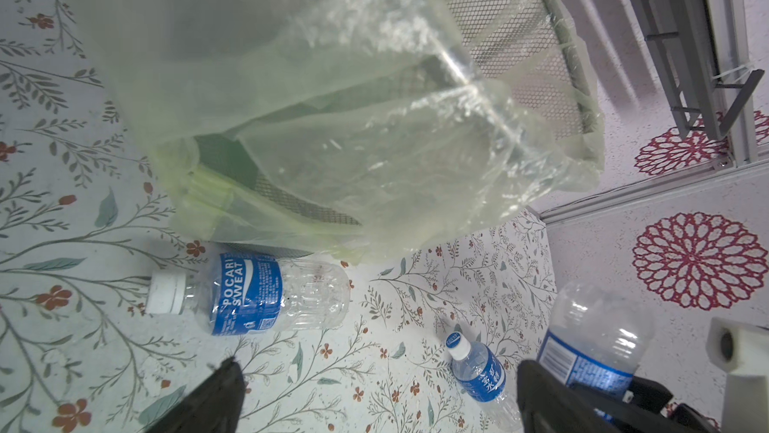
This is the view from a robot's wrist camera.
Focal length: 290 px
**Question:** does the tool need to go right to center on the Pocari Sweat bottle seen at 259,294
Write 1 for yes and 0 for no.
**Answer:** 0

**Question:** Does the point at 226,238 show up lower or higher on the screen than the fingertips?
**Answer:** higher

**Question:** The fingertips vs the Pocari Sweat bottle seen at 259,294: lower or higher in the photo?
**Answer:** lower

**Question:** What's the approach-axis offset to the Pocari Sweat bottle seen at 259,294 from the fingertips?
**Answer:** 11.6 cm

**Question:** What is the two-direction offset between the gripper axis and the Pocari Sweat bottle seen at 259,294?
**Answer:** left 10.2 cm, down 7.1 cm

